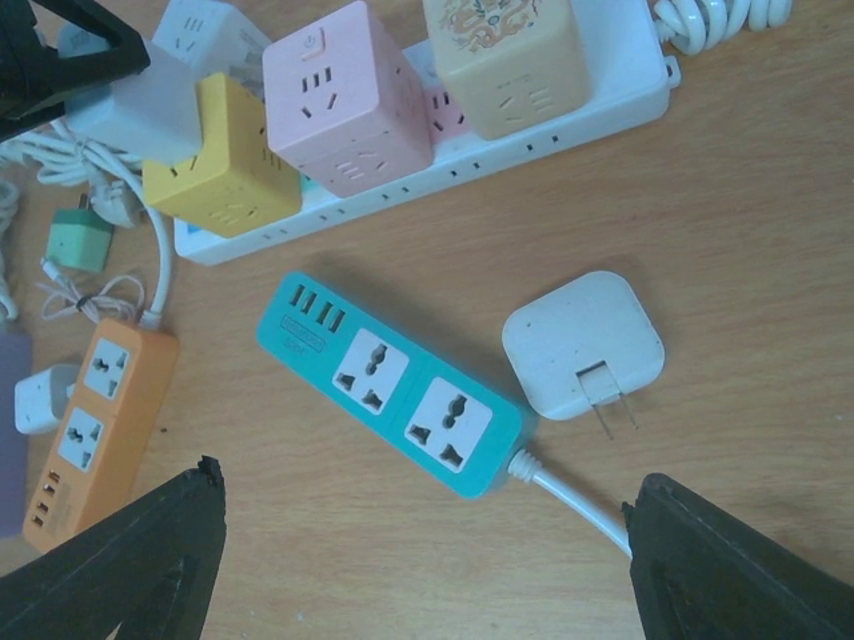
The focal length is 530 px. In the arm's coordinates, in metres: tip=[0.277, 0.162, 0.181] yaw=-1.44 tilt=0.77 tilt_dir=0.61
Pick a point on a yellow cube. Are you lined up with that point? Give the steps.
Yellow cube: pixel (232, 190)
Going straight down, the gripper lands at: (574, 457)
Error right in the picture ≈ -0.147 m
Error up in the picture ≈ 0.129 m
Picture right, in the arm's axes = (cos(yaw), sin(yaw)) = (cos(-1.44), sin(-1.44)) = (0.130, -0.991)
Picture up, in the arm's axes = (-sin(yaw), cos(yaw)) = (0.991, 0.130)
Move = error right × picture right + error up × picture up = -0.147 × (0.130, -0.991) + 0.129 × (0.991, 0.130) = (0.109, 0.162) m
New position = tip + move = (0.277, 0.162) + (0.109, 0.162) = (0.386, 0.324) m
Length of the move = √(0.109² + 0.162²) = 0.195 m
Lined up (within 0.02 m)? 0.195 ≥ 0.02, so no
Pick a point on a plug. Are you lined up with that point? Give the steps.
Plug: pixel (43, 394)
Going straight down, the gripper lands at: (574, 457)
Error right in the picture ≈ -0.364 m
Error up in the picture ≈ 0.035 m
Picture right, in the arm's axes = (cos(yaw), sin(yaw)) = (cos(-1.44), sin(-1.44)) = (0.130, -0.991)
Picture up, in the arm's axes = (-sin(yaw), cos(yaw)) = (0.991, 0.130)
Move = error right × picture right + error up × picture up = -0.364 × (0.130, -0.991) + 0.035 × (0.991, 0.130) = (-0.013, 0.365) m
New position = tip + move = (0.277, 0.162) + (-0.013, 0.365) = (0.264, 0.527) m
Length of the move = √((-0.013)² + 0.365²) = 0.365 m
Lined up (within 0.02 m)? 0.365 ≥ 0.02, so no
